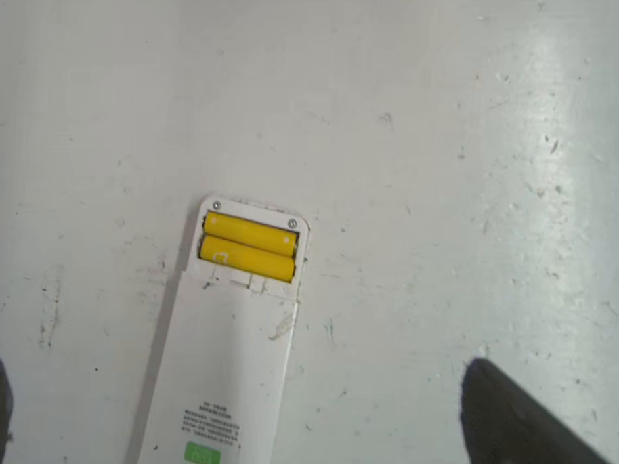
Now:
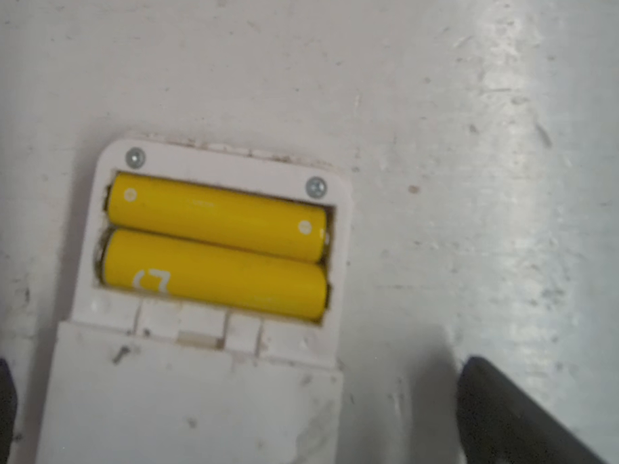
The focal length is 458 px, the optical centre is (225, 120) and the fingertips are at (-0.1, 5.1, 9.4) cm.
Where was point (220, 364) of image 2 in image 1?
[247, 293]
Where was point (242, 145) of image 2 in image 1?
[263, 203]
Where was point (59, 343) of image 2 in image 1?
[181, 279]
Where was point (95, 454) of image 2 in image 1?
[193, 327]
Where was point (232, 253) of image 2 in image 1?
[255, 249]
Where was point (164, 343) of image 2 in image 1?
[224, 283]
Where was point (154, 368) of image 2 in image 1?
[220, 292]
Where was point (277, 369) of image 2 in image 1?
[270, 298]
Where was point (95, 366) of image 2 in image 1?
[195, 289]
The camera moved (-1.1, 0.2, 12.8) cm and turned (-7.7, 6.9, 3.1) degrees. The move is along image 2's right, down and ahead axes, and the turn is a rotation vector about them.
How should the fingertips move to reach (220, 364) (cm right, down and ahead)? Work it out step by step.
Same point in image 1: (247, 293)
Lens distortion: small, but non-square pixels can throw off triangulation
Estimated depth: about 8.6 cm
Right of the camera: about -0.1 cm
Down from the camera: about 4.3 cm
Offset = (right, down, depth) - fingertips = (-0.1, 4.3, 8.6) - (-0.1, 5.1, 9.4) = (0.0, -0.8, -0.8) cm
Between the fingers? maybe
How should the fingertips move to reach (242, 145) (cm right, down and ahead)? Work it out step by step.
Same point in image 1: (263, 203)
Lens distortion: small
With the camera's turn undone = (263, 203) rotated by (7.7, -6.9, -3.1) degrees = (210, 140)
Shift in x = 210 - 242 = -32 px
Pixels from centre = 210 - 225 = -15 px
Depth = (focal length * move right - pixels from centre * move ahead) / shift = (458 * (-1.1) - (-15) * 12.8) / (-32) = (-503.8 - (-192)) / (-32) = -311.8 / (-32) = 9.7 cm
Right of the camera = (x - centre x) * depth / focal length = (242 - 225) * 9.7 / 458 = 0.4 cm
Down from the camera = (y - centre y) * depth / focal length = (145 - 120) * 9.7 / 458 = 0.5 cm
Offset = (right, down, depth) - fingertips = (0.4, 0.5, 9.7) - (-0.1, 5.1, 9.4) = (0.5, -4.6, 0.3) cm
Between the fingers? no
